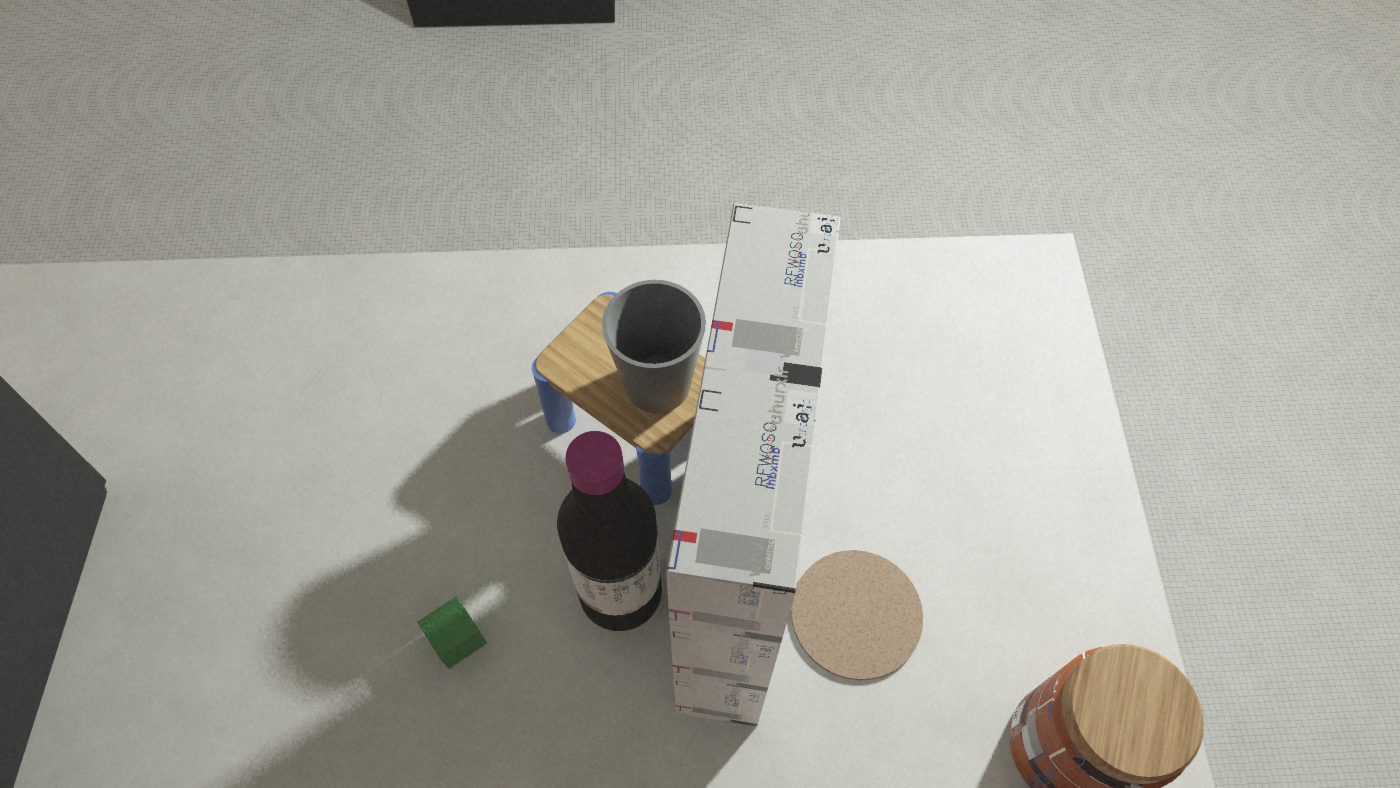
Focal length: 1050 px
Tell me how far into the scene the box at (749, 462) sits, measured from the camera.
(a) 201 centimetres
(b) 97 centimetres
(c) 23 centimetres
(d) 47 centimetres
(d) 47 centimetres
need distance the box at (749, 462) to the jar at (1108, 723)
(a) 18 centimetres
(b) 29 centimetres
(b) 29 centimetres
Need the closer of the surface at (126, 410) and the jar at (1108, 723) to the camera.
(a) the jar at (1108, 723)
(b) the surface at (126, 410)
(a) the jar at (1108, 723)
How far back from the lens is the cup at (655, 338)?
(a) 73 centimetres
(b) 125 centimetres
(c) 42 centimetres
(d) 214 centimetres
(a) 73 centimetres
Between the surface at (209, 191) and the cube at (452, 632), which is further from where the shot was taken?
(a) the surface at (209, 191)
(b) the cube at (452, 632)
(a) the surface at (209, 191)
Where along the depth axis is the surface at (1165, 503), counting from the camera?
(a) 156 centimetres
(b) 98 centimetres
(a) 156 centimetres
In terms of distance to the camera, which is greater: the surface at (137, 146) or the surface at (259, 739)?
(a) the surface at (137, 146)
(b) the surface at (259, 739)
(a) the surface at (137, 146)
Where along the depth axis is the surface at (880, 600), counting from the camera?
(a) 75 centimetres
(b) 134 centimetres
(a) 75 centimetres
